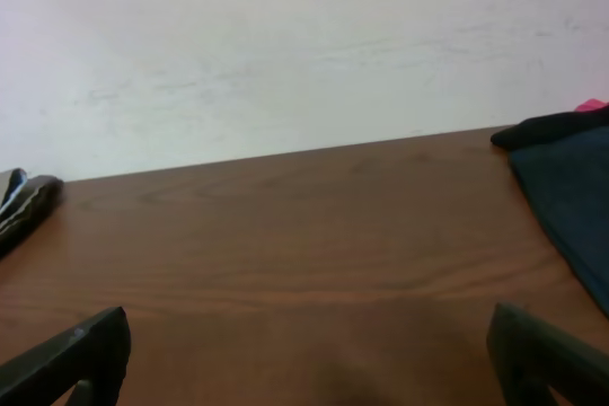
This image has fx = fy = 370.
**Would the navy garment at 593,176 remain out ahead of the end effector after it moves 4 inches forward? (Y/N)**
Y

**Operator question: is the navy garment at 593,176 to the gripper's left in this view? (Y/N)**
N

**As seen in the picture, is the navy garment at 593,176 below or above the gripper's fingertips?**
above

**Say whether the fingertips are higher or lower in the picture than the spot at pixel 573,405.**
higher

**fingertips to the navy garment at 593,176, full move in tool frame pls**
right: 11.7 inches, then down: 2.4 inches, then forward: 11.1 inches

